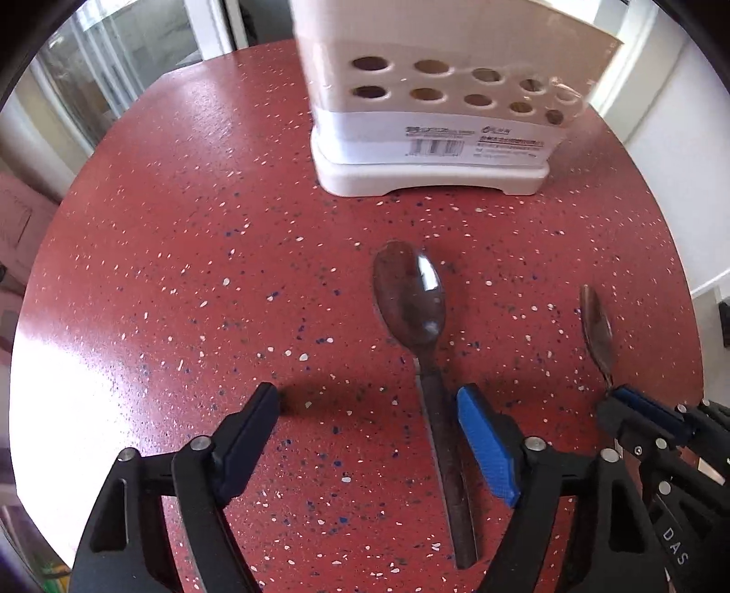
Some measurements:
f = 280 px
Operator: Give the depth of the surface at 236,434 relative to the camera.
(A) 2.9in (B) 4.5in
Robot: A
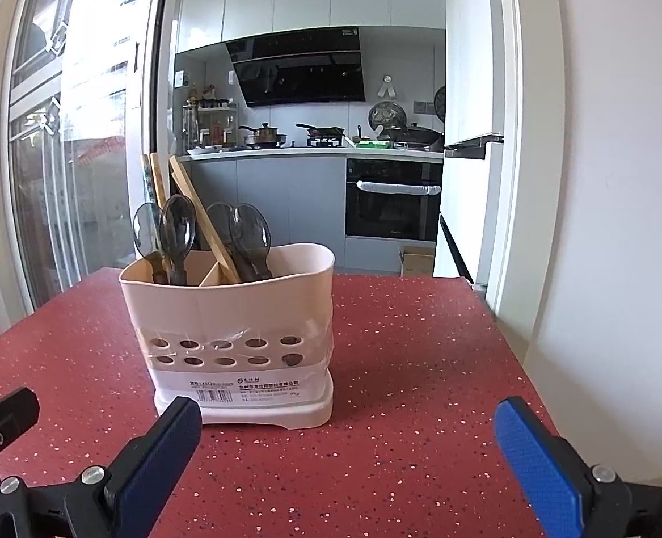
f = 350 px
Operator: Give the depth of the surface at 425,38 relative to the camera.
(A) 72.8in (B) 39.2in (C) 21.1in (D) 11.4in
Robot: A
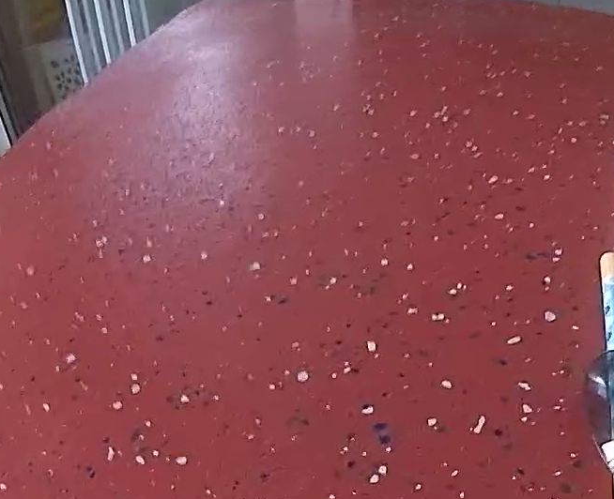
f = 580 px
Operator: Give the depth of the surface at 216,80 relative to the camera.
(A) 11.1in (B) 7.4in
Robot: A
